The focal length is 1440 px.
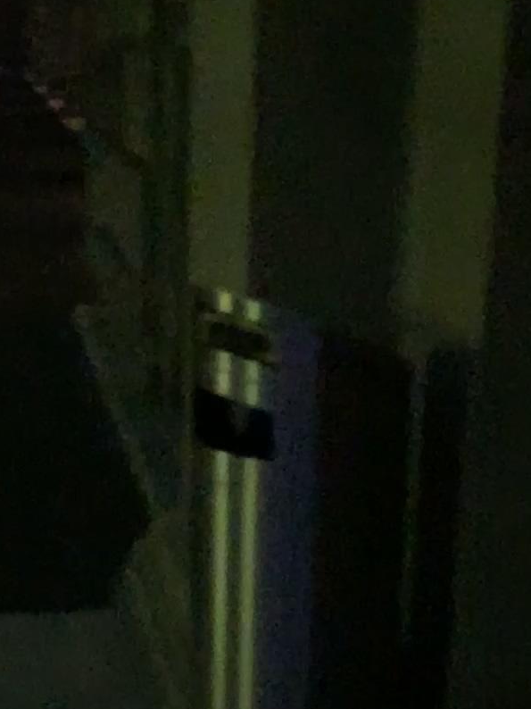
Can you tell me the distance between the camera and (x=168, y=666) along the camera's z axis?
122 inches

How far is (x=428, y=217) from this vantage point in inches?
103

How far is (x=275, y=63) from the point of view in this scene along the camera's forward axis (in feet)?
8.79

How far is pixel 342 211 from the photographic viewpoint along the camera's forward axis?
110 inches

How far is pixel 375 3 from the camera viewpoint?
272cm

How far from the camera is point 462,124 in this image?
7.92 ft
